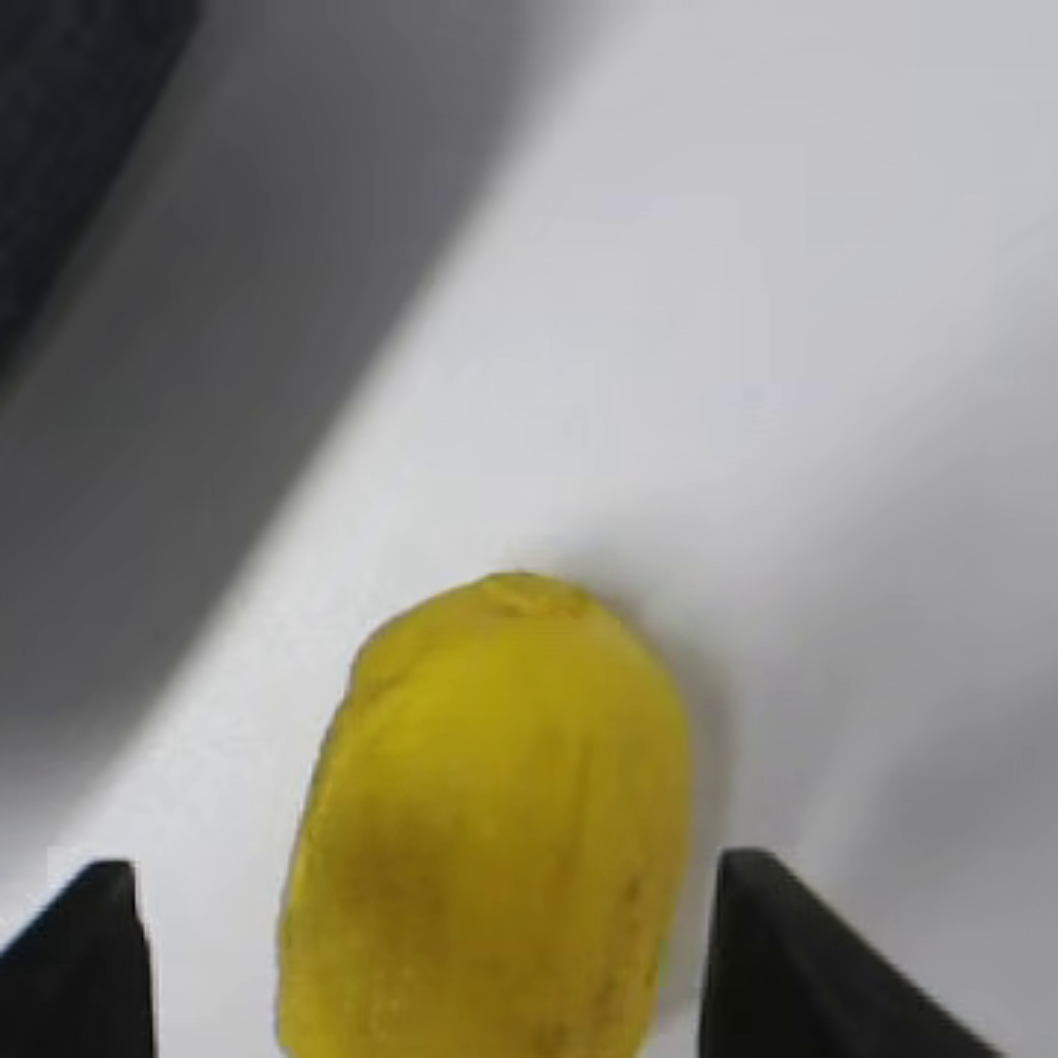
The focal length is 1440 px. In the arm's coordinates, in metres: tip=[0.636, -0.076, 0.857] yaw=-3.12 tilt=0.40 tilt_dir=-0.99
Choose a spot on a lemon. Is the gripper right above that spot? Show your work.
Lemon: pixel (483, 865)
Where the gripper would land: (476, 866)
Offset right in the picture ≈ 0.001 m
Offset up in the picture ≈ 0.000 m
Picture right, in the arm's axes = (cos(yaw), sin(yaw)) = (cos(-3.12), sin(-3.12)) = (-1.000, -0.022)
Picture up, in the arm's axes = (-sin(yaw), cos(yaw)) = (0.022, -1.000)
Move = offset right × picture right + offset up × picture up = 0.001 × (-1.000, -0.022) + 0.000 × (0.022, -1.000) = (-0.001, 0.000) m
Target = tip + move = (0.636, -0.076) + (-0.001, 0.000) = (0.635, -0.076) m
Distance to move = √((-0.001)² + 0.000²) = 0.001 m
Lined up (within 0.02 m)? 0.001 < 0.02, so yes
